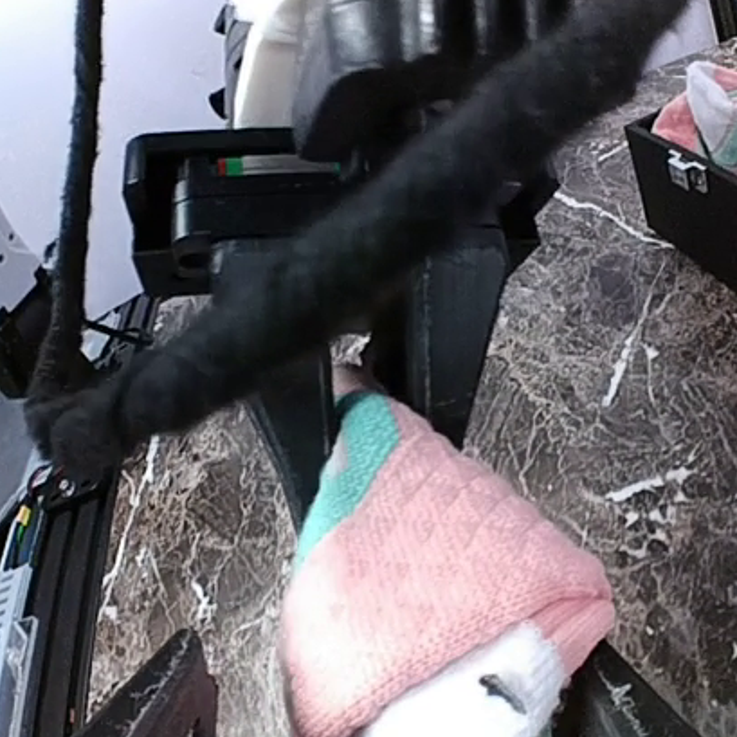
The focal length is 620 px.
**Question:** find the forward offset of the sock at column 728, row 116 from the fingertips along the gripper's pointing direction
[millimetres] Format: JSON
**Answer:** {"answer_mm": 229}

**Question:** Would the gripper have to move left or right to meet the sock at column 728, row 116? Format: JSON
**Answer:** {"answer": "right"}

